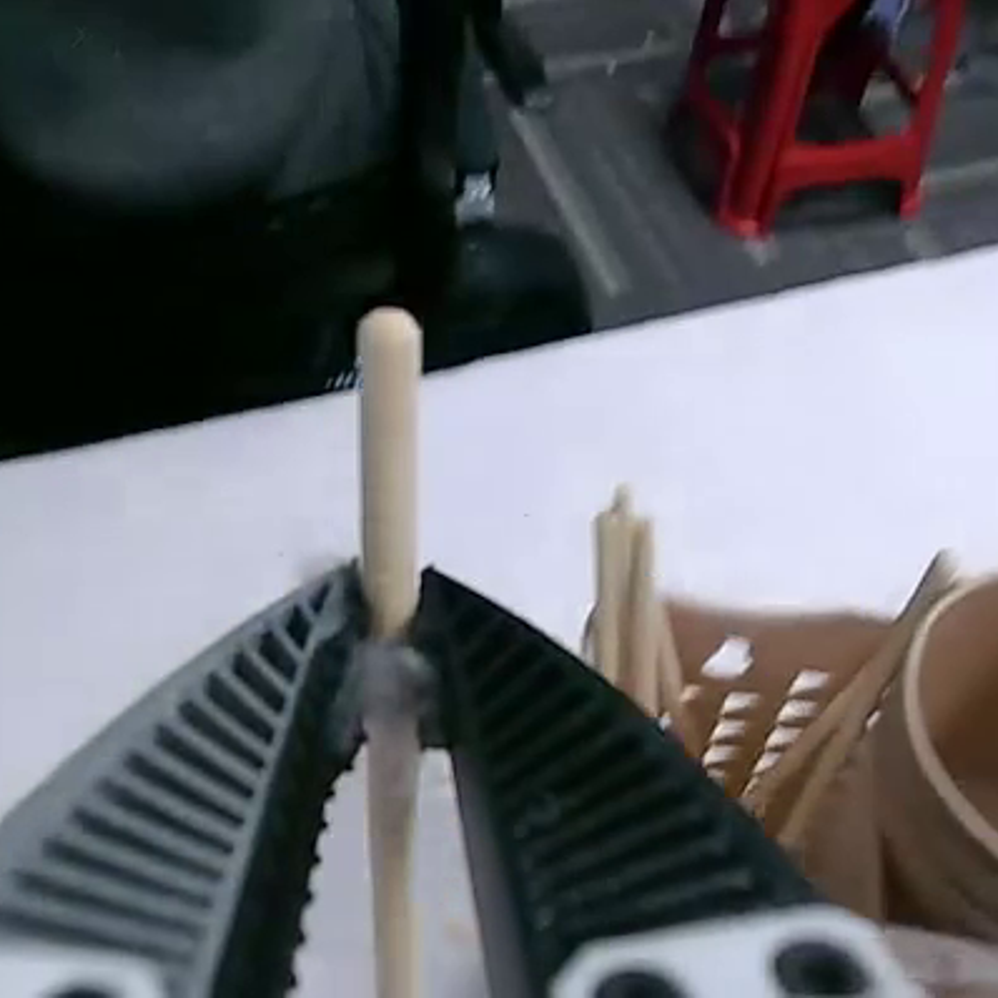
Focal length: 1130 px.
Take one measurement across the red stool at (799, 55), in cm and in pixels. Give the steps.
Real size ≈ 36.9 cm
Opposite edges: (698, 31), (942, 89)
Size in pixels = √((942 - 698)² + (89 - 31)²) = 251 px
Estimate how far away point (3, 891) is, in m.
0.083
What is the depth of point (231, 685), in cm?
10.6
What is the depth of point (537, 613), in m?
0.457
